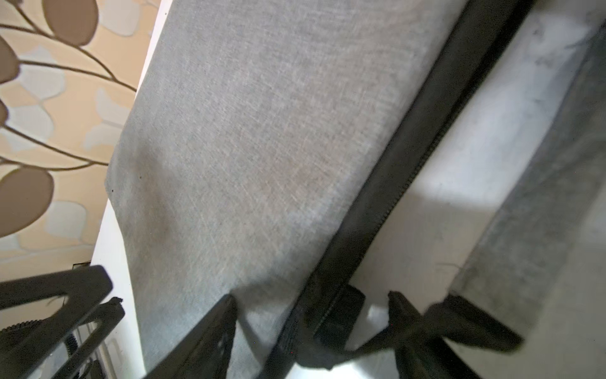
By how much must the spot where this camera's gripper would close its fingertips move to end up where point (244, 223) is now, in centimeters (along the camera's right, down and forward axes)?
(-2.9, -3.5, 0.6)

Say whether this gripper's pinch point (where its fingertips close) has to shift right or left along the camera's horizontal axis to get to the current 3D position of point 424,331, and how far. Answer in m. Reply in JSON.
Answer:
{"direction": "right", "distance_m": 0.040}

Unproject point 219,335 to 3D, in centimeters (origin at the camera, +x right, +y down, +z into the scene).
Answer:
(-3.2, 5.2, 8.0)

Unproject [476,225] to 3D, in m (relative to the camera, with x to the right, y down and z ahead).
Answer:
(0.073, 0.014, 0.089)

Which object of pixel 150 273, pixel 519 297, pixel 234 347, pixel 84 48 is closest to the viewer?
pixel 519 297

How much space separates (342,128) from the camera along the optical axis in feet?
0.25

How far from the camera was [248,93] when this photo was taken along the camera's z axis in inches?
4.41

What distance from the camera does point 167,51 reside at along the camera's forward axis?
0.20 m

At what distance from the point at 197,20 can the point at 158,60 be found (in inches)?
2.97

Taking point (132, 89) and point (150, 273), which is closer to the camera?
point (150, 273)

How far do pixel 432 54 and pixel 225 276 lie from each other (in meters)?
0.12

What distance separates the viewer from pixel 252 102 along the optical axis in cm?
10.8

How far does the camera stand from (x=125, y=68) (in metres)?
0.38

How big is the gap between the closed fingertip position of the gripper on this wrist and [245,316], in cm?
2.8

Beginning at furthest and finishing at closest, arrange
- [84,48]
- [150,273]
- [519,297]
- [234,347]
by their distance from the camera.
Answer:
[84,48] > [150,273] > [234,347] > [519,297]

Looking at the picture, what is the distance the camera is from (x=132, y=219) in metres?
0.19

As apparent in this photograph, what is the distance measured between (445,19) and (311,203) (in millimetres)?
68

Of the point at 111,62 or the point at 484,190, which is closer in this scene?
the point at 484,190

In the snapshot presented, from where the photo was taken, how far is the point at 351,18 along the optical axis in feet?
0.26

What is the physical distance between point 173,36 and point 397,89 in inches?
8.92

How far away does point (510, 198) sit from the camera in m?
0.08

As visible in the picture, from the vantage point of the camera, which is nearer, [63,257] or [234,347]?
[234,347]

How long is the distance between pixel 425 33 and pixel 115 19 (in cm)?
51.1

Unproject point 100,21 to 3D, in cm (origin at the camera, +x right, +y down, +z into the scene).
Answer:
(-33.2, -25.4, 34.6)

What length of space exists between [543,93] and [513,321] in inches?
3.21

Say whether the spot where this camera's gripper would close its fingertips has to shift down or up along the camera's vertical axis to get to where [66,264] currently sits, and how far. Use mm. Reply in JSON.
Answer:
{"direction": "down", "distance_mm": 80}

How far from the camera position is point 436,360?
0.06 metres
